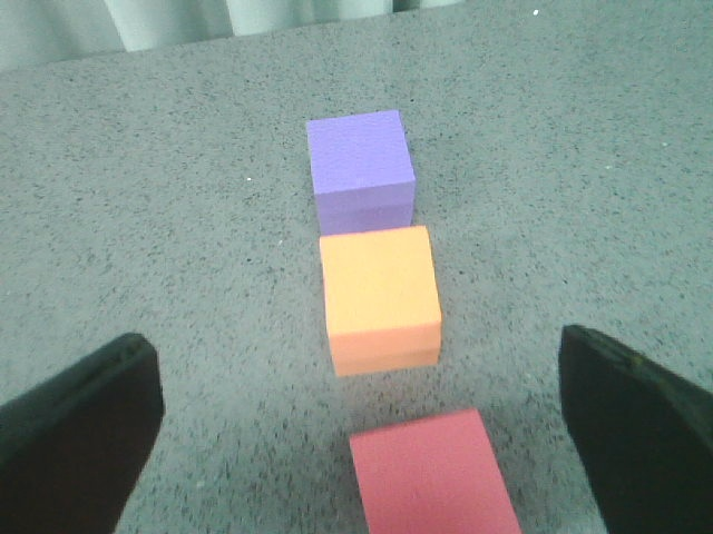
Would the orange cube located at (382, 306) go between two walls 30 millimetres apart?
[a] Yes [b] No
[b] No
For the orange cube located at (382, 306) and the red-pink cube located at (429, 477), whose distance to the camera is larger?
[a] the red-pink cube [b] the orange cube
[b] the orange cube
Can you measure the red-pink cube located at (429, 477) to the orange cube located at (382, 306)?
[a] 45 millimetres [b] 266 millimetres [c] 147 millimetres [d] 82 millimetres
[d] 82 millimetres
